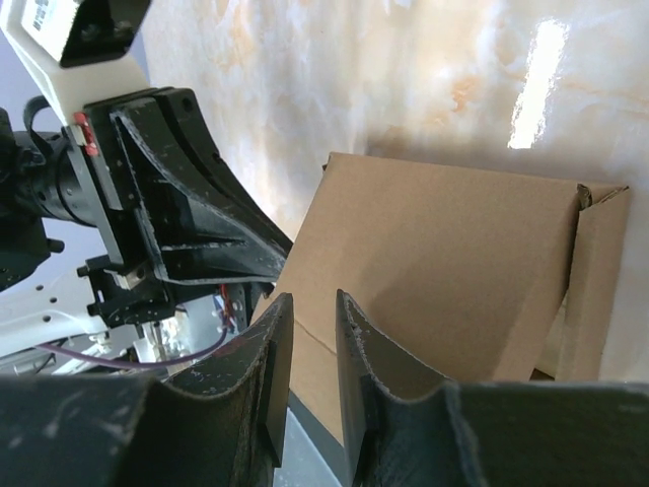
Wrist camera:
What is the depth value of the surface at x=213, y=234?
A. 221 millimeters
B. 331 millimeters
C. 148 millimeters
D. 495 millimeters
A
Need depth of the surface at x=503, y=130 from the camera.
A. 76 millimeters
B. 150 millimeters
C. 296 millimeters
B
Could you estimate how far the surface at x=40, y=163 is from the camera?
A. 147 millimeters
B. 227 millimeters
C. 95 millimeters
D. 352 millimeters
B
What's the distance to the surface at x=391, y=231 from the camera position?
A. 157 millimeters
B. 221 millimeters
A
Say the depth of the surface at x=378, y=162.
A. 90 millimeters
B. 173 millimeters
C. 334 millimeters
B
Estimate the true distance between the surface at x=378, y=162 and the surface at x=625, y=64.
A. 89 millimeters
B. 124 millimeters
A
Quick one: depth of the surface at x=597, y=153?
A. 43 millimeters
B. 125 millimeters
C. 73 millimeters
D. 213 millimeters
B
